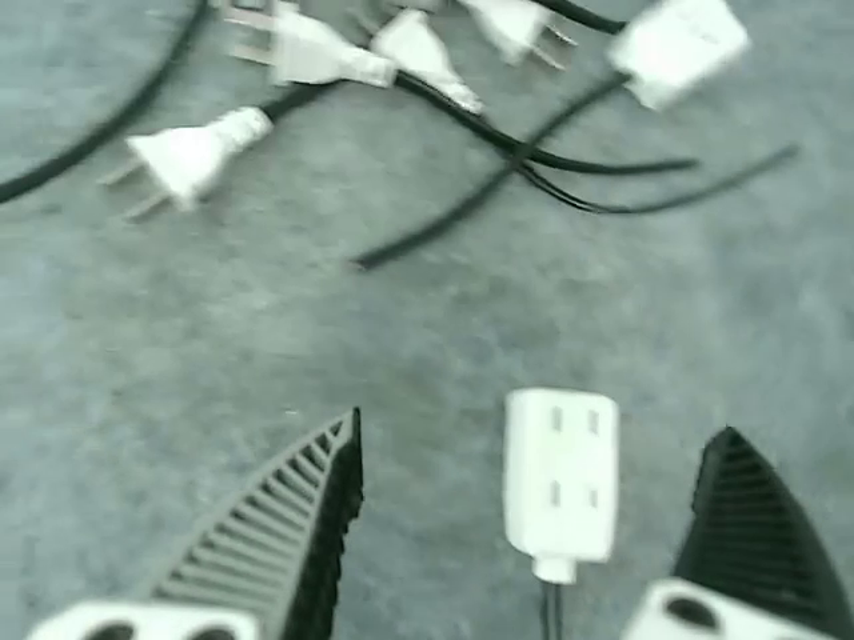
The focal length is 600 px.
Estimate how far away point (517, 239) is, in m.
0.216
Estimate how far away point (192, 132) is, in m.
0.185
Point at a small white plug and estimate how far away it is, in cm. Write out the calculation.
Location: (184, 159)
Edge pixels: (180, 128), (198, 200)
Apparent span = sqrt((198 - 180)^2 + (200 - 128)^2) = 74 px
Actual span ≈ 2.3 cm
Distance = focal length * actual span / apparent span = 600 * 2.3 / 74 = 18.6 cm
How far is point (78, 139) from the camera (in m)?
0.188
